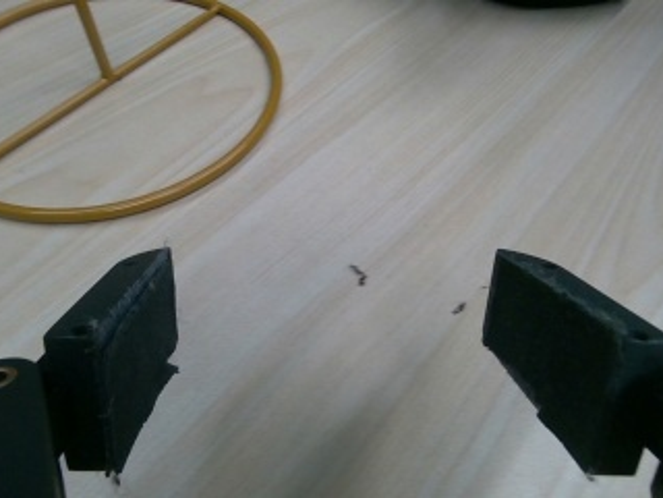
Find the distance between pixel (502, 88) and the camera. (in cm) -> about 22.1 cm
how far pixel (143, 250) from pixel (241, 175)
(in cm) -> about 4.8 cm
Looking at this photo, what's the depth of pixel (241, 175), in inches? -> about 7.0 in
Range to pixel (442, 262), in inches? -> about 6.5 in
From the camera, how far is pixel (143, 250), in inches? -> about 6.1 in
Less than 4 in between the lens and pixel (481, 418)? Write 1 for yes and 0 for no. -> 0
